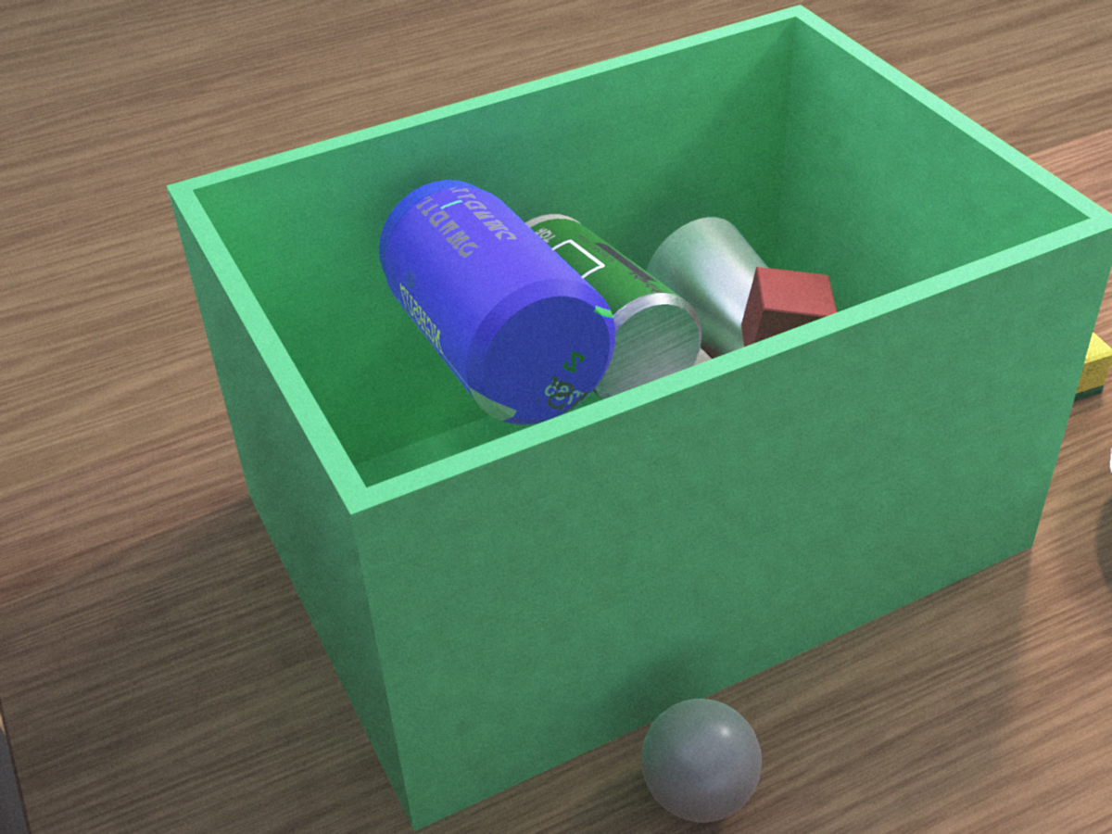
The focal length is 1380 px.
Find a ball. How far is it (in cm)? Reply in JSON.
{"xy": [701, 760], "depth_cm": 62.8}
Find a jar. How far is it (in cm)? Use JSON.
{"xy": [496, 302], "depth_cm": 62.5}
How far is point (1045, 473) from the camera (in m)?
0.741
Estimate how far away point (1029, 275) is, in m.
0.627
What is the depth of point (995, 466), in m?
0.713
